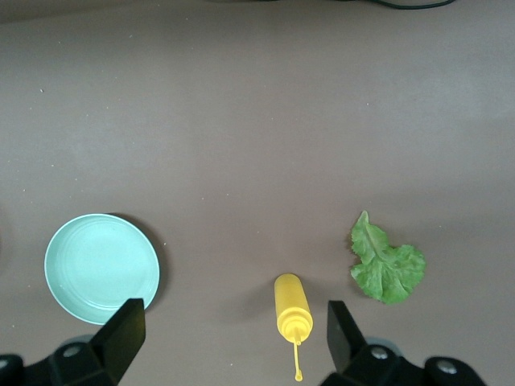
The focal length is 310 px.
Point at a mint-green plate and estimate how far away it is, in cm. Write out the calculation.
Position in the image: (100, 260)
Edges: (49, 286), (152, 246)
Size in pixels = √((152 - 49)² + (286 - 246)²) = 110 px
True size ≈ 19.5 cm
Depth = focal length · true size / size in pixels = 310 · 19.5 / 110 = 55.0 cm
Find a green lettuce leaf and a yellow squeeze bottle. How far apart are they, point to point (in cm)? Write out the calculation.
Green lettuce leaf: at (389, 273), depth ≈ 53.3 cm
Yellow squeeze bottle: at (292, 309), depth ≈ 41.7 cm
Gap across the image ≈ 18.0 cm
Depth gap = 53.3 - 41.7 = 11.6 cm
Total distance = √(gap across the image² + depth gap²) = √(18.0² + 11.6²) = 21.4 cm
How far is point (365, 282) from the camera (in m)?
0.53
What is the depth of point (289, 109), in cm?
51.4
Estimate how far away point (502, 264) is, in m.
0.54
